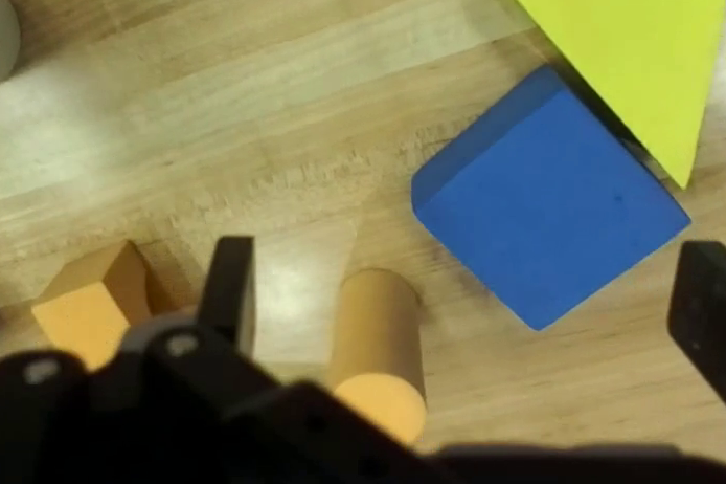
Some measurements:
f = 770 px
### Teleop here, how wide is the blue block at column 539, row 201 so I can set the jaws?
73 millimeters or so.

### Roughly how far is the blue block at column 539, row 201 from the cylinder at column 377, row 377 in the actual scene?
Just about 89 millimeters.

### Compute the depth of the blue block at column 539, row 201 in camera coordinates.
Roughly 287 millimeters.

